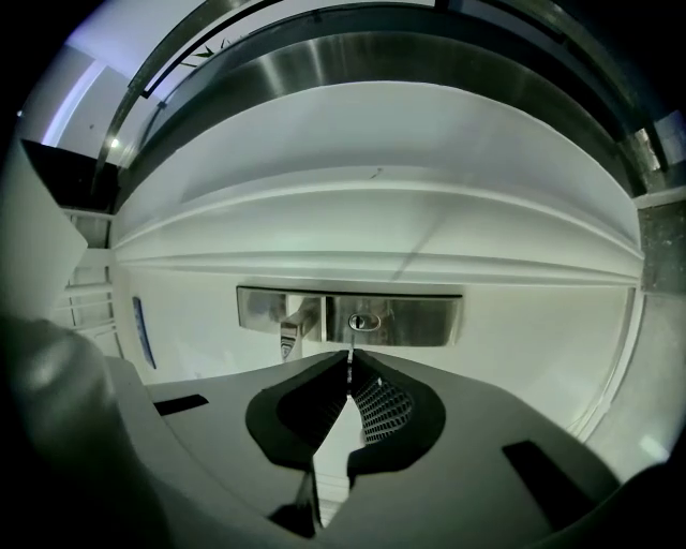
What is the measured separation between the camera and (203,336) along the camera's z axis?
0.268 metres

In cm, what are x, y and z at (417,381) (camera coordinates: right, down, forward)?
(3.4, 5.1, 6.4)

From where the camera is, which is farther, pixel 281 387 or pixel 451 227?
pixel 451 227

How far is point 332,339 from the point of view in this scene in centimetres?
20.9

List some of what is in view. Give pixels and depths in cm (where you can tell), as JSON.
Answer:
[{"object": "keyhole", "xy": [362, 321], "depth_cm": 19.7}, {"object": "thin key", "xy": [349, 345]}, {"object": "plate", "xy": [413, 320], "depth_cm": 18.5}]

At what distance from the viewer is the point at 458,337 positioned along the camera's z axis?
181 mm

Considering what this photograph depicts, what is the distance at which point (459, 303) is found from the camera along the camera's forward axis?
6.96 inches

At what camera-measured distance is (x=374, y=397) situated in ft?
0.251

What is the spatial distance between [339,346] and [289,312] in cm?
8.3

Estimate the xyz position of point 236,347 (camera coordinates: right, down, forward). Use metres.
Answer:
(-0.203, 0.138, 0.250)

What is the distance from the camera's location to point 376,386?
0.074 m

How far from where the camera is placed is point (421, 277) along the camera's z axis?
0.542 ft

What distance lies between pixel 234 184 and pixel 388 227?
0.733 ft

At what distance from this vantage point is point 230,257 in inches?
7.86

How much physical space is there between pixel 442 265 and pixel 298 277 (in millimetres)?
163

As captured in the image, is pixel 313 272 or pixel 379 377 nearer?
pixel 379 377

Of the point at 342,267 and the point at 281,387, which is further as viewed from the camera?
the point at 342,267

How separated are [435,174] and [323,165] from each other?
0.122 metres
